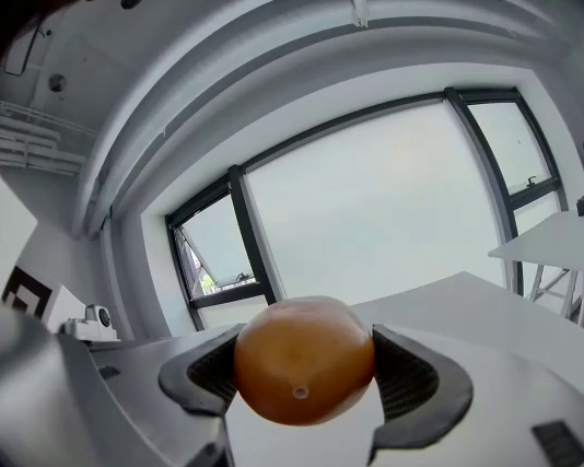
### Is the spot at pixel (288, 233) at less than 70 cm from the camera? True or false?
false

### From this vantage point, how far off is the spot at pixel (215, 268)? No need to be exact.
about 157 cm

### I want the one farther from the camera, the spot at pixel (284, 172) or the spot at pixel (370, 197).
the spot at pixel (284, 172)

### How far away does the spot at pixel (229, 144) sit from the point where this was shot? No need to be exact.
about 91 cm

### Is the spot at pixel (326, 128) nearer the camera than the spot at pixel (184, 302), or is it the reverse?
the spot at pixel (326, 128)

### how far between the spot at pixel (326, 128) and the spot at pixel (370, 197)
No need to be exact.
about 52 cm

